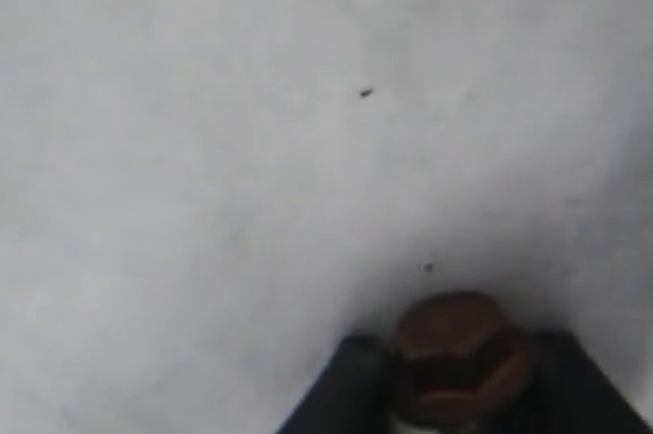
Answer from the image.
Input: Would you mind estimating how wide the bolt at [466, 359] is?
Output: 1.7 centimetres
